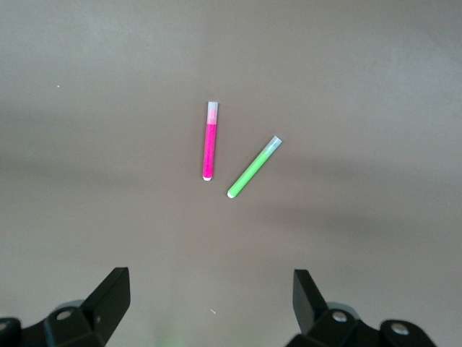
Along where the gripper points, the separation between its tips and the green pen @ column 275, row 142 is 31.0 cm.
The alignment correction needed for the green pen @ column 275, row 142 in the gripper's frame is 8.4 cm to the right and 7.7 cm up.
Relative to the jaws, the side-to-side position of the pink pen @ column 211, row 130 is 2.2 cm to the left.
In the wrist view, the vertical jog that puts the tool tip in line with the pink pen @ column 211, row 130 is 9.7 cm up.
